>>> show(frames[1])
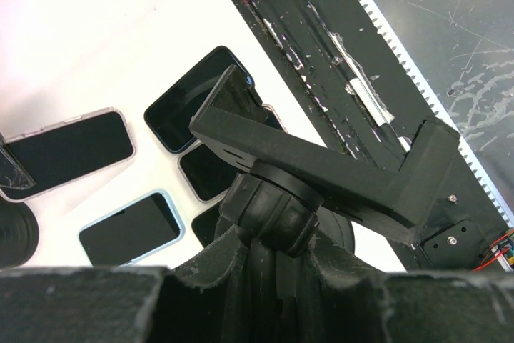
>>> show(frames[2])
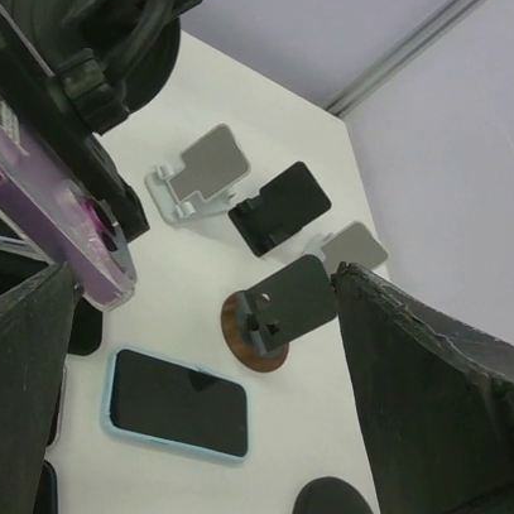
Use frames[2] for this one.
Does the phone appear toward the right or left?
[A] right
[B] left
B

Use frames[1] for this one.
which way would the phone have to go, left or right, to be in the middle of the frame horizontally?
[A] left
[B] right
B

